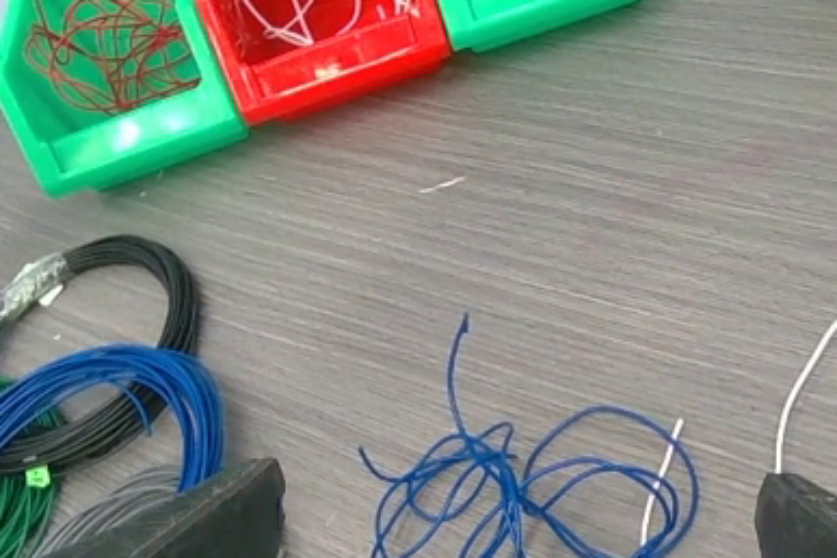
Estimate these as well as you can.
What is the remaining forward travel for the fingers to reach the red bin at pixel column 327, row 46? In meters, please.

Around 0.347 meters

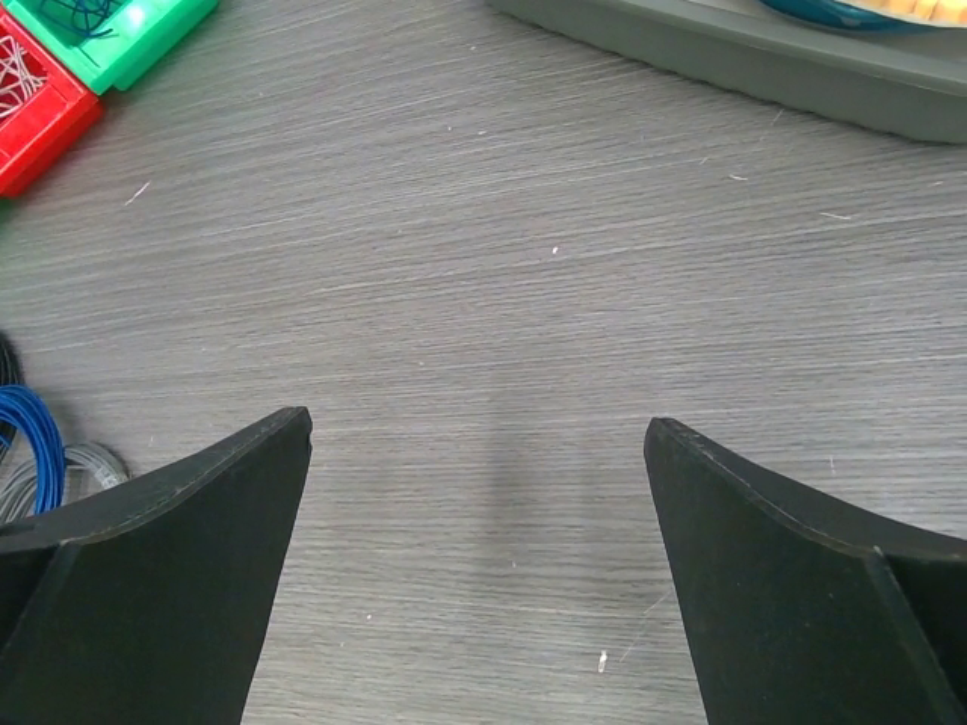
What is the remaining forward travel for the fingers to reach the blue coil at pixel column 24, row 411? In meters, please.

Around 0.119 meters

